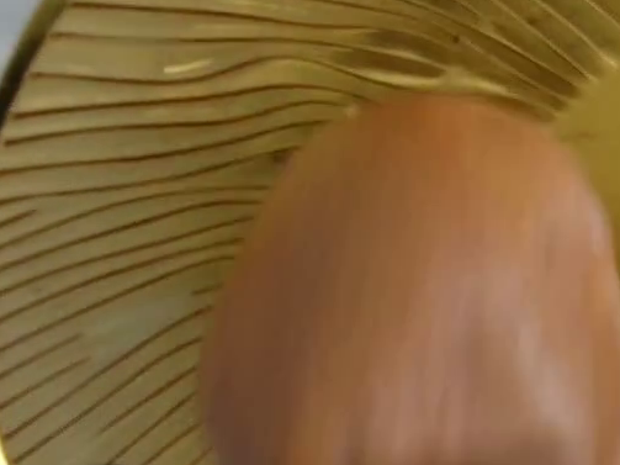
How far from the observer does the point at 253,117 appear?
0.564 ft

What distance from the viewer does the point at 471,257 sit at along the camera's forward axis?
0.416 feet

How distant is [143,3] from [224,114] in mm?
22

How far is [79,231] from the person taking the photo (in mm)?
165

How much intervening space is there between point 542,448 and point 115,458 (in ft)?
0.260

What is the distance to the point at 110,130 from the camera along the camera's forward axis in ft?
0.534

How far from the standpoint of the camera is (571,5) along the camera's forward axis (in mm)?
168

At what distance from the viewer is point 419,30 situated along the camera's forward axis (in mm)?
171

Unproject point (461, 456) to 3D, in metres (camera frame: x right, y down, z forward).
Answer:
(0.017, 0.025, 0.121)

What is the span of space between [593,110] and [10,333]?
3.69 inches

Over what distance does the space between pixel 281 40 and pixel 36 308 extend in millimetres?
53

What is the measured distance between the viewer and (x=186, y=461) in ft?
0.598

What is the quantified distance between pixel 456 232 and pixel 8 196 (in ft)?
0.213

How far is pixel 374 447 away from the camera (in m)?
0.121

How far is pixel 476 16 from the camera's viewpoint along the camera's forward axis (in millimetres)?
170

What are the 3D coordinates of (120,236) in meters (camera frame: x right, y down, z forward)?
(-0.028, 0.001, 0.170)

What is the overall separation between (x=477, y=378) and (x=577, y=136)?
64 mm

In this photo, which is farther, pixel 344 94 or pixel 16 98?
pixel 344 94

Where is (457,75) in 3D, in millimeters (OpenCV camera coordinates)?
(23, -25, 174)
